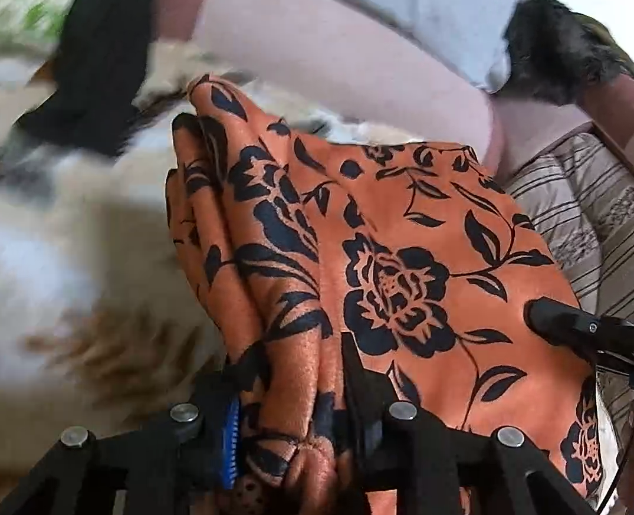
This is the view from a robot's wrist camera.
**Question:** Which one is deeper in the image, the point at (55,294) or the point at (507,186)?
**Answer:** the point at (507,186)

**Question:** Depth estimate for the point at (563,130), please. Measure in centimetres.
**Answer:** 71.6 cm

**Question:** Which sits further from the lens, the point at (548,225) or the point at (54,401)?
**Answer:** the point at (548,225)

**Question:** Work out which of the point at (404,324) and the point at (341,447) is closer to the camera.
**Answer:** the point at (341,447)

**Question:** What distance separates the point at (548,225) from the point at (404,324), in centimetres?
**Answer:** 70.8 cm

